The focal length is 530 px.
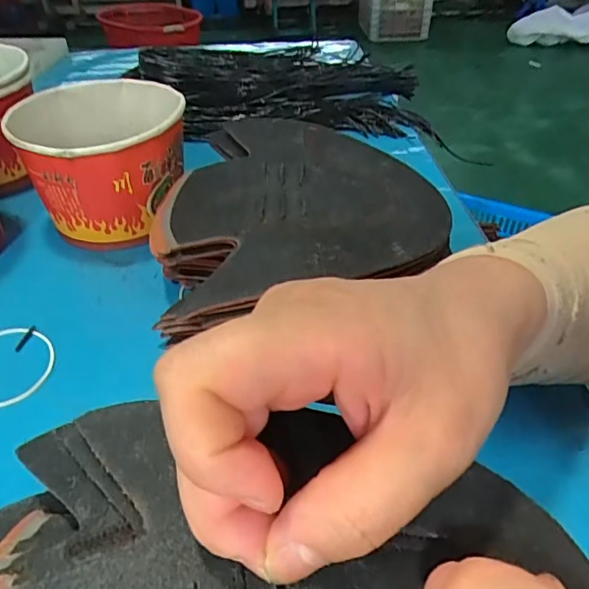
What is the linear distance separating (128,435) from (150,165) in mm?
213

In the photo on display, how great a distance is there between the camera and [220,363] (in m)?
0.12

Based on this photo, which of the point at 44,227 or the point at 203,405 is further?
the point at 44,227

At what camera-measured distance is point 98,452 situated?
7.22 inches

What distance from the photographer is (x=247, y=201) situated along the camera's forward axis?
1.024 ft

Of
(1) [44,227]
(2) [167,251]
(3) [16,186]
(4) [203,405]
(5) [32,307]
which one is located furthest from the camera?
(3) [16,186]

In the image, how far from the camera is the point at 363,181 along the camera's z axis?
33.6 cm

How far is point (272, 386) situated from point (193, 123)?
43.4 centimetres

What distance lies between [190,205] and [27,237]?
15.4cm

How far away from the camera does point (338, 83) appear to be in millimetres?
566

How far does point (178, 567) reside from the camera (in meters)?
0.15

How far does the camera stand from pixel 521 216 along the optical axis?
1.57m

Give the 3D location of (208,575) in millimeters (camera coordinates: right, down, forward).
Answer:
(-24, 77, 146)

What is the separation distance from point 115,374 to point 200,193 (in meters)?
0.12

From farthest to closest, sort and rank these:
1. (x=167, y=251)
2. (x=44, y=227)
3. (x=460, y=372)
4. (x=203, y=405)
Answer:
(x=44, y=227) > (x=167, y=251) > (x=460, y=372) > (x=203, y=405)

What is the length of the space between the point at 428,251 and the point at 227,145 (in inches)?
7.00

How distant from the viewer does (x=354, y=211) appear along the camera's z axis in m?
0.31

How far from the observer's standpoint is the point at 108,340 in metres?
0.31

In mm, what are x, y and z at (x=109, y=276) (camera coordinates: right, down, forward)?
(-124, -12, 357)

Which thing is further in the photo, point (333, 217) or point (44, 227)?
point (44, 227)

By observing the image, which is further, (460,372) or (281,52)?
(281,52)

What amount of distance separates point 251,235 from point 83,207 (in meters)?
0.13

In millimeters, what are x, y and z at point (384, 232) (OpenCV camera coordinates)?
(50, -34, 295)
